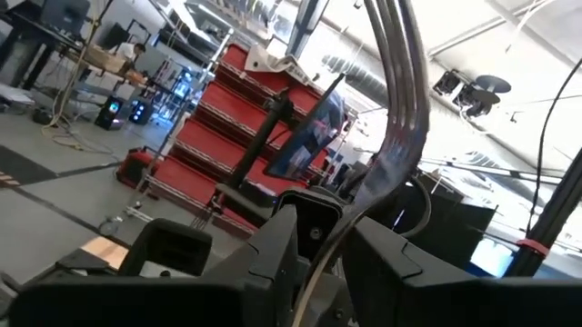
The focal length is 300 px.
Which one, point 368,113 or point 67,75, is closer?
point 67,75

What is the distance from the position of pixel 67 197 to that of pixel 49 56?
2.141 metres

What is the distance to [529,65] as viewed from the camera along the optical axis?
293.8 cm

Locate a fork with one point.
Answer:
(400, 118)

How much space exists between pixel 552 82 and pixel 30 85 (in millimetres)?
5591

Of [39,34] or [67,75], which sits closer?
[39,34]

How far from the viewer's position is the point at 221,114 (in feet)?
7.226

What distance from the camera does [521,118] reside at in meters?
3.621

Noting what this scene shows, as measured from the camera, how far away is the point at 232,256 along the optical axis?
6.6cm

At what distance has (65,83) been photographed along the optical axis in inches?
137.49

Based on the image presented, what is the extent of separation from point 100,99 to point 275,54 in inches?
127.11

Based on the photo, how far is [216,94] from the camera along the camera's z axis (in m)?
2.233

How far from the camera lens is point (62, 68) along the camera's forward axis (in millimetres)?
3473

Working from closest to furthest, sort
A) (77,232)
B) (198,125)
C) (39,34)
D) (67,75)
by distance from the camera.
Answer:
(77,232), (198,125), (39,34), (67,75)

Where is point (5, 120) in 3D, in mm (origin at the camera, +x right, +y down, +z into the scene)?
(-2654, -425, 2694)

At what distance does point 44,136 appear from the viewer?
284.1cm

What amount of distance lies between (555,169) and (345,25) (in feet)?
11.023

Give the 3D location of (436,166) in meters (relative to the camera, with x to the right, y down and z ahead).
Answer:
(2.096, 0.005, 4.284)
